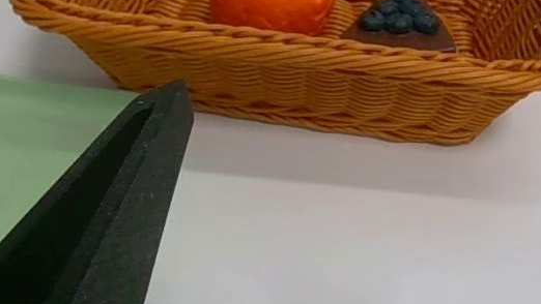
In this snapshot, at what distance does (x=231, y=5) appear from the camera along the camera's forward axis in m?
0.398

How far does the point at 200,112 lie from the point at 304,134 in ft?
0.214

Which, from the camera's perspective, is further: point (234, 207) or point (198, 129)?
point (198, 129)

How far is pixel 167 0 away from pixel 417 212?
233mm

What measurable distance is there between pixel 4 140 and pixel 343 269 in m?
0.202

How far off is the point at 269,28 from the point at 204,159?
0.084 meters

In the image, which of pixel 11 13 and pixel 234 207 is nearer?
pixel 234 207

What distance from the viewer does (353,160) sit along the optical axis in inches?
15.88

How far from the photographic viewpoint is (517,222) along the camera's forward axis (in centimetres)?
37.3

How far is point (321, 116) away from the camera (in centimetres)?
40.4

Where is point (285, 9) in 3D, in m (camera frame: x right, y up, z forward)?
(0.010, 0.082, 0.390)

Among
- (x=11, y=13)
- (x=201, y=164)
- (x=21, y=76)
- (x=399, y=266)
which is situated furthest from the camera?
(x=11, y=13)

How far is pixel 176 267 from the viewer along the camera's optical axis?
34.9cm

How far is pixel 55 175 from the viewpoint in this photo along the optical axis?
38.6 cm

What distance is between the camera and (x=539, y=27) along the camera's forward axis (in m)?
0.374

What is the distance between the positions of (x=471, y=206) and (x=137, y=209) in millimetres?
308

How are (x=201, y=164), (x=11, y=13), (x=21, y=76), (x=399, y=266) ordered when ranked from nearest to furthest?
(x=399, y=266) < (x=201, y=164) < (x=21, y=76) < (x=11, y=13)

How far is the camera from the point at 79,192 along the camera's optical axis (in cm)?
10.2

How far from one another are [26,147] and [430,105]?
0.224 meters

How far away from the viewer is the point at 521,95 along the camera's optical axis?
1.117 ft

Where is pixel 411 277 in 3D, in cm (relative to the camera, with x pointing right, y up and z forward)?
(7.4, -6.5, 34.6)

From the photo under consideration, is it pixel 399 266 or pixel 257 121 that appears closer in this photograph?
pixel 399 266

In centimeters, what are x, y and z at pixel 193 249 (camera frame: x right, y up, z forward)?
(-3.7, -4.9, 35.6)
